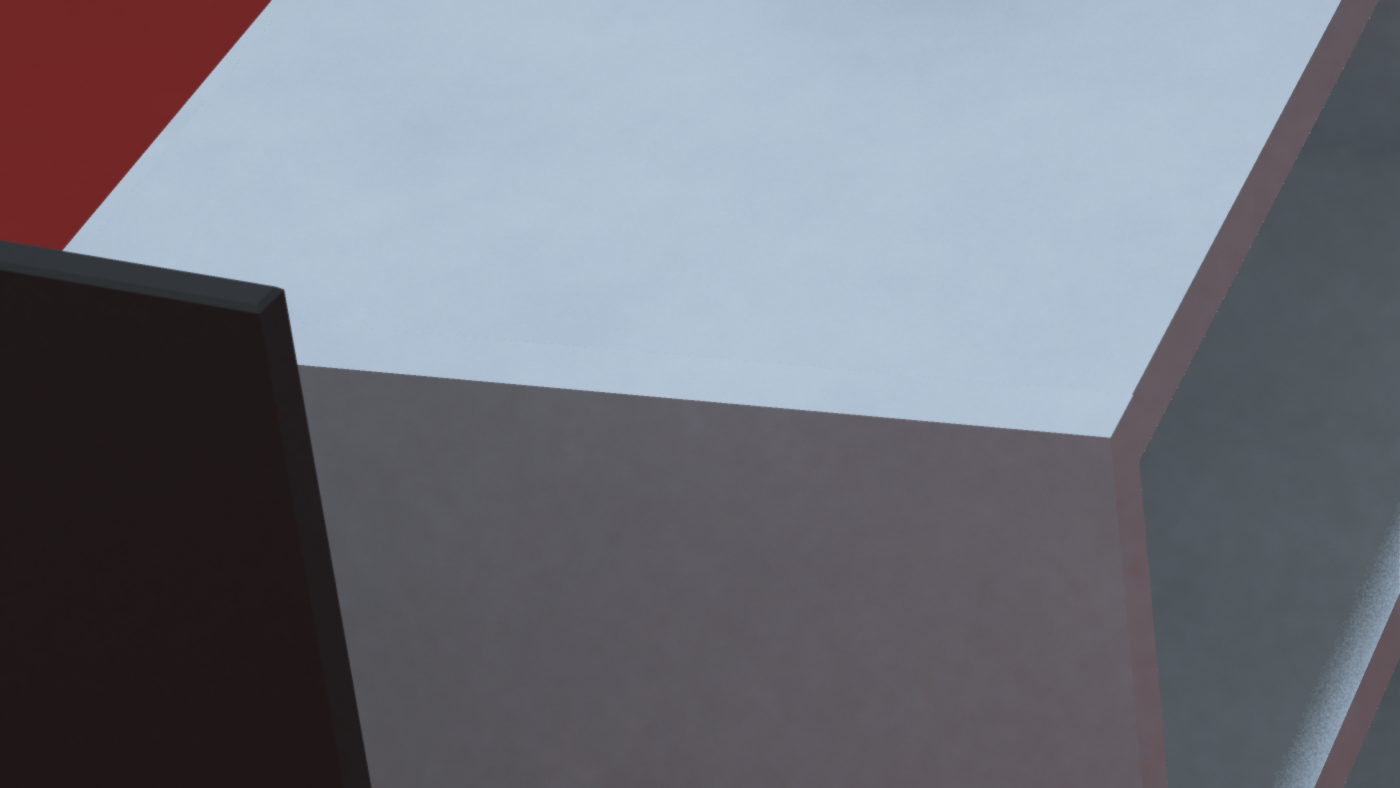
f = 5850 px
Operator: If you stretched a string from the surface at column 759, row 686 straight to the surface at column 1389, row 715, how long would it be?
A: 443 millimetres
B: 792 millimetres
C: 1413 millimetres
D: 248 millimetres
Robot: A
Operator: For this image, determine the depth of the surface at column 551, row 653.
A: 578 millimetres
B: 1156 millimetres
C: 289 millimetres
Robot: B
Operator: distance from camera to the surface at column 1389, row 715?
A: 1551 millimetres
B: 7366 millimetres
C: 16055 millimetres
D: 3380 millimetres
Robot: A
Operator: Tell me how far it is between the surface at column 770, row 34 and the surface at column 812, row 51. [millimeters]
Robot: 13 millimetres
